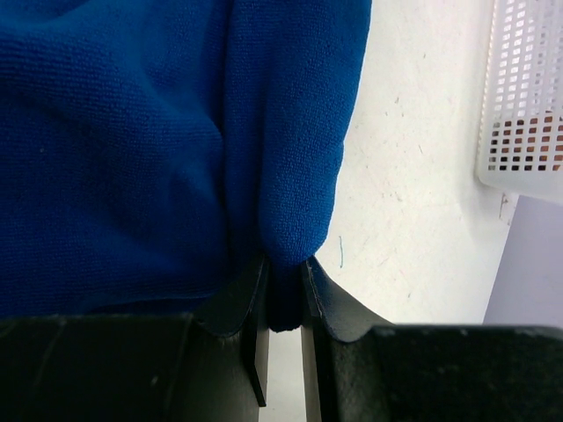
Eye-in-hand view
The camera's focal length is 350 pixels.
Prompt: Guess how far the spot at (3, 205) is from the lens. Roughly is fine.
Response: ~10cm

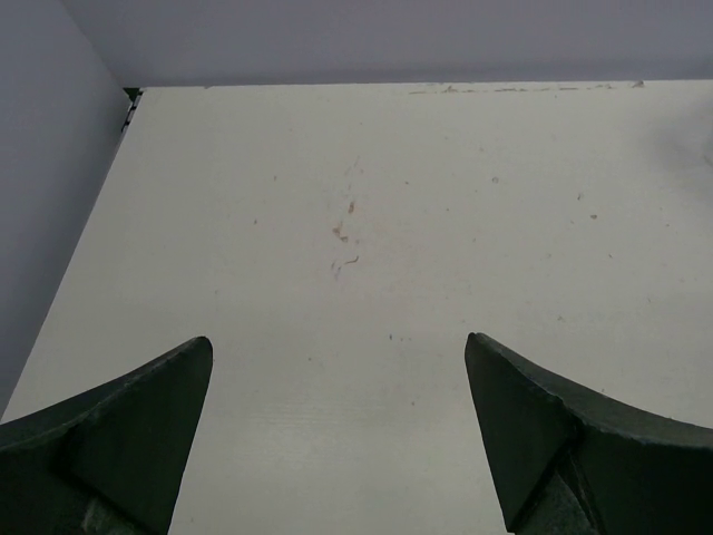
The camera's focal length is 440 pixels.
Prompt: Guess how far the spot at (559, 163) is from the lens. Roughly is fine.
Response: ~48cm

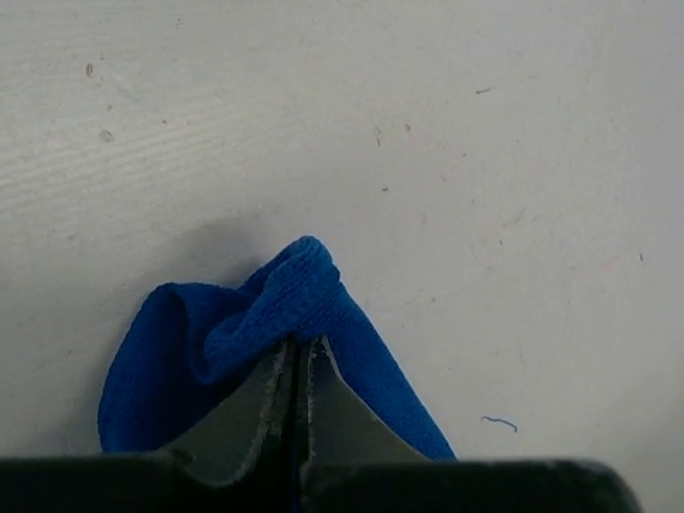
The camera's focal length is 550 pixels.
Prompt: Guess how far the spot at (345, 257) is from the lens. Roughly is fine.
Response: ~20cm

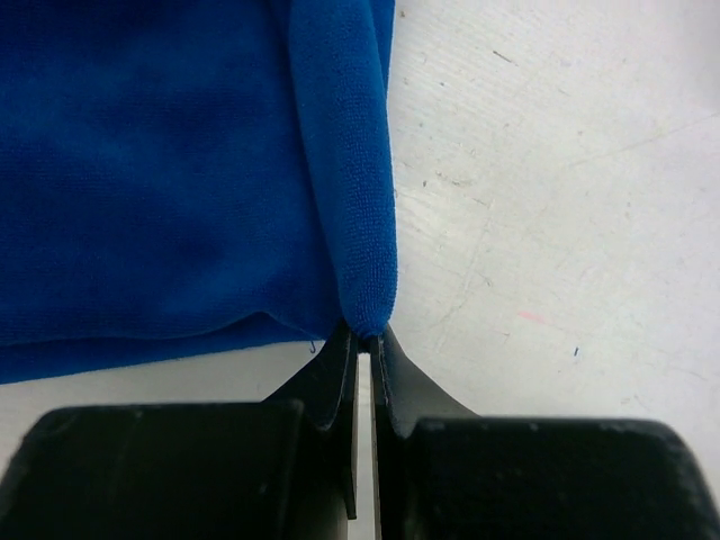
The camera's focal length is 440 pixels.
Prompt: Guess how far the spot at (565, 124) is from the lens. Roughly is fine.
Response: ~20cm

